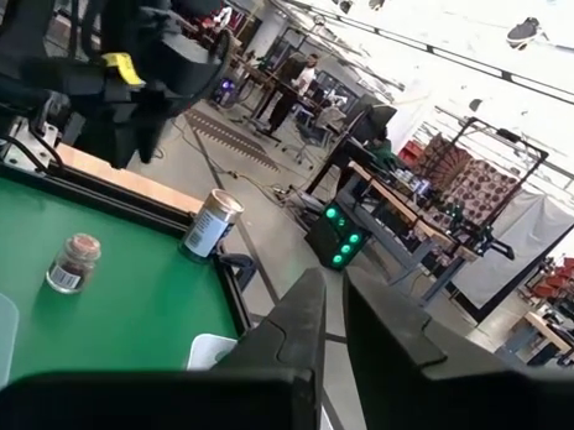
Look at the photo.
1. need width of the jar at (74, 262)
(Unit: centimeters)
4.2 centimeters
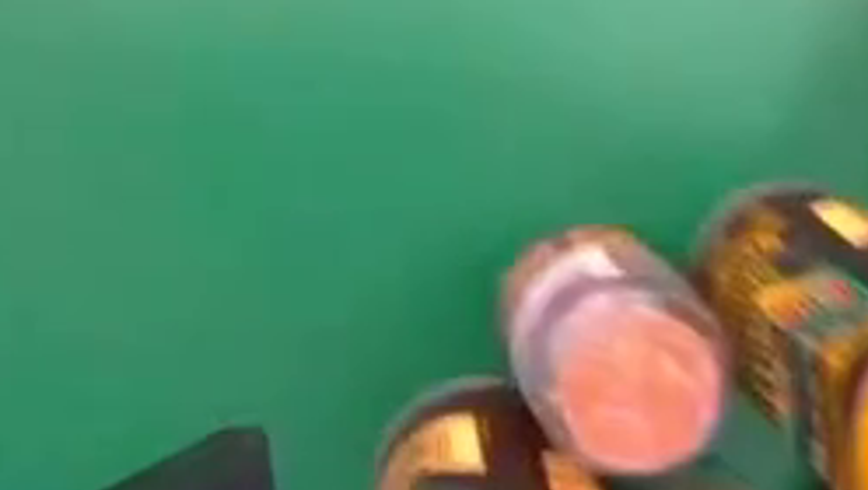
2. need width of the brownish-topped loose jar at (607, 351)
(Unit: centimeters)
3.8 centimeters
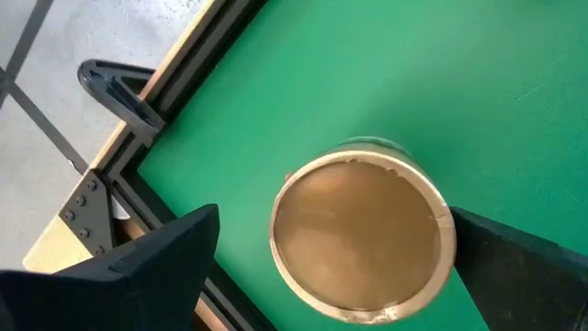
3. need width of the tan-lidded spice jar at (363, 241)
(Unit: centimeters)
5.6 centimeters
